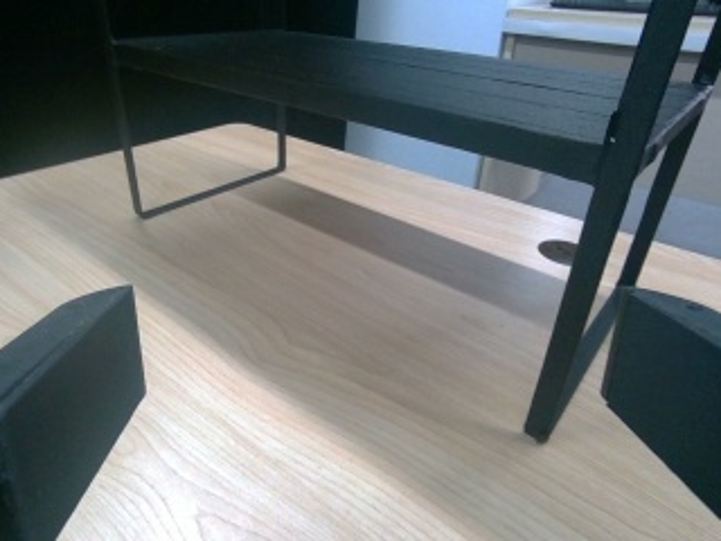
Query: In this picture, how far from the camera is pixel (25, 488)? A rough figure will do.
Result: Approximately 58 mm.
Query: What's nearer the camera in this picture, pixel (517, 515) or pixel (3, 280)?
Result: It's pixel (517, 515).
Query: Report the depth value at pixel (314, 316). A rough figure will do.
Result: That's 396 mm.
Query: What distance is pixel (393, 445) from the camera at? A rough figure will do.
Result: It's roughly 292 mm from the lens.
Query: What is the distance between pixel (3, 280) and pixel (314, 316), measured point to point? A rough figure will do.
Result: Roughly 279 mm.
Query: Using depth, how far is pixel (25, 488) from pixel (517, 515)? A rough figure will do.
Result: About 257 mm.
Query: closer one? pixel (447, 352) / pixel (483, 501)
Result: Pixel (483, 501), I think.
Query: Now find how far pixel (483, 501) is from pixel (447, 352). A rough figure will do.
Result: I get 122 mm.
